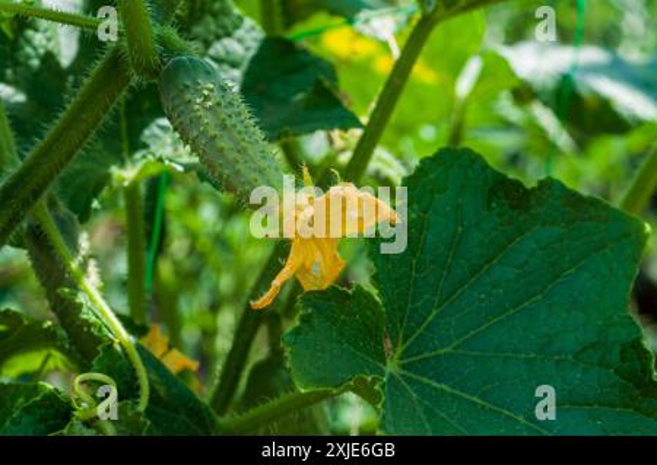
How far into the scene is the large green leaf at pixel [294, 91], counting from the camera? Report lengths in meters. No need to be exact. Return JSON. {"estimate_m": 0.81}
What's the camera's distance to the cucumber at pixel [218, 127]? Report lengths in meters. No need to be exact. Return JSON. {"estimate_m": 0.62}
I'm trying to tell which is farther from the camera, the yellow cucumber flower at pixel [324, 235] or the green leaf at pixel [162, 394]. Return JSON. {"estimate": "green leaf"}
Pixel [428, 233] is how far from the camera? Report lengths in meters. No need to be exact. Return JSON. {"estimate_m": 0.69}
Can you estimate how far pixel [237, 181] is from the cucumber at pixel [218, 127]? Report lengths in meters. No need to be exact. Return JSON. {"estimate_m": 0.02}
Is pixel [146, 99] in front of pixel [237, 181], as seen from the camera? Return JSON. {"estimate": false}
